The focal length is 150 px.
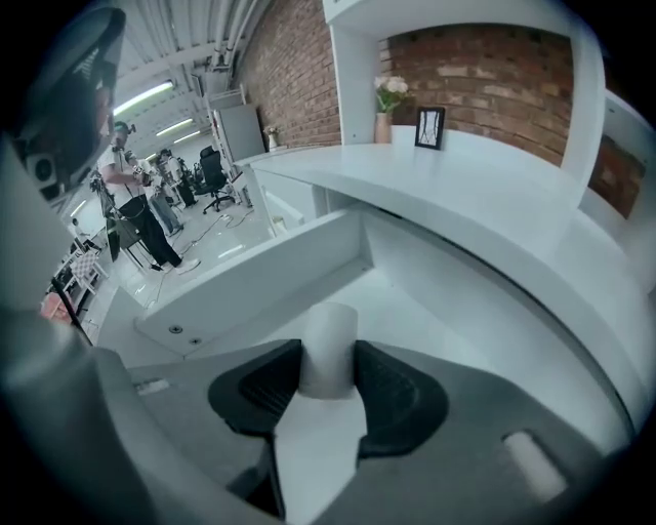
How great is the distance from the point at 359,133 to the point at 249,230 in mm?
1680

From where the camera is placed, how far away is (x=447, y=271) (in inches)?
4.88

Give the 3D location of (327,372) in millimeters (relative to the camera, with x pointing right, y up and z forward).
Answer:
(-2, -74, 92)

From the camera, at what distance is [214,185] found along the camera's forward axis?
2.033 meters

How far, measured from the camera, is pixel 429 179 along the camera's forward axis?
10.9 cm

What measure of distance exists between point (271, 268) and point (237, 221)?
2283 mm

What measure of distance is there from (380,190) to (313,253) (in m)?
0.103

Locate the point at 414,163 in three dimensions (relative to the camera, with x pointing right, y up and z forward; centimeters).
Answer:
(11.1, 13.1, 16.8)

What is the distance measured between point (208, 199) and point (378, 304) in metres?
4.420

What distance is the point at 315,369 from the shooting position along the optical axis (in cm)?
9.4

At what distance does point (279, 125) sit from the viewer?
143.7 cm

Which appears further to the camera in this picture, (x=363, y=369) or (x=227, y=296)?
(x=227, y=296)

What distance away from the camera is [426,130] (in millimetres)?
408

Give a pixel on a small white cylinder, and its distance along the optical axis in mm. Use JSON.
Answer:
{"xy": [328, 339], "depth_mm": 100}

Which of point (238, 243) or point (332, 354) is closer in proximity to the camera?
point (332, 354)

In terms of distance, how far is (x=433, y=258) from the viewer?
133mm

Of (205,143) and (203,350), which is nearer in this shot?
(203,350)

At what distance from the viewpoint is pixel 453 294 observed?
125mm
